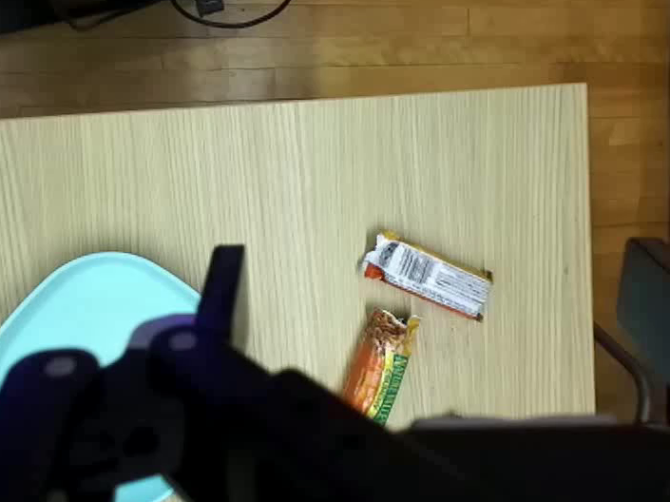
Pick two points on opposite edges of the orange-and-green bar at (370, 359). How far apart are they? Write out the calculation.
True size ≈ 4.6 cm
Edges: (353, 353), (404, 372)
Apparent size = √((404 - 353)² + (372 - 353)²) = 54 px
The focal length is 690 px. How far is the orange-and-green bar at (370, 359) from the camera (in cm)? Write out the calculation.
Depth = focal length × true size / apparent size = 690 × 4.6 / 54 = 58.8 cm
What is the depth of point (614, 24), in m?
1.46
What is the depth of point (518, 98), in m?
0.63
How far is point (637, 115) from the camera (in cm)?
149.5
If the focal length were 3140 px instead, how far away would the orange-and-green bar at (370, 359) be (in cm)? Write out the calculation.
Depth = focal length × true size / apparent size = 3140 × 4.6 / 54 = 267.5 cm
